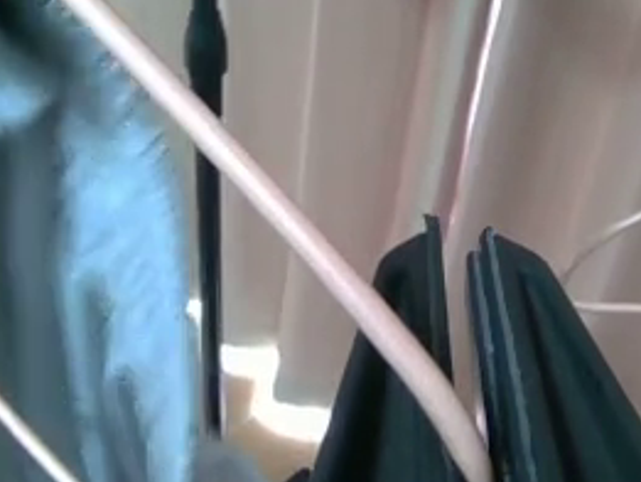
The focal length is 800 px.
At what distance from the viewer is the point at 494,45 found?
0.760 m

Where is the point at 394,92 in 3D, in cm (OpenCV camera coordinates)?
(8.0, -15.7, 86.2)

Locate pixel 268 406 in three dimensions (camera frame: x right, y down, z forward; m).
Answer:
(-0.082, 0.269, 1.296)

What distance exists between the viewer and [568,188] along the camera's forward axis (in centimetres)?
81.0

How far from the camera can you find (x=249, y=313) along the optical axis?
1271 mm

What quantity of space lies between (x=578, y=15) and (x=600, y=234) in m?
0.223

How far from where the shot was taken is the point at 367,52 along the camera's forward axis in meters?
0.846

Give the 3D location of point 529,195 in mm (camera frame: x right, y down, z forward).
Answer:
(220, -48, 832)

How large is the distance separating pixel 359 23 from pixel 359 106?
9.6 cm

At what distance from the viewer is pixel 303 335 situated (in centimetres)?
115.9

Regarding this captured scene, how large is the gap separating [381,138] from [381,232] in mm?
135

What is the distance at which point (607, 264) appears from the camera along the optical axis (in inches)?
31.92

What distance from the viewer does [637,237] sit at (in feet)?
2.535

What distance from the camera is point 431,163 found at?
0.905 m

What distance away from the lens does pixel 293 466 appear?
4.070ft

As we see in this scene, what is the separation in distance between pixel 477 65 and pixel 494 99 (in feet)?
0.124
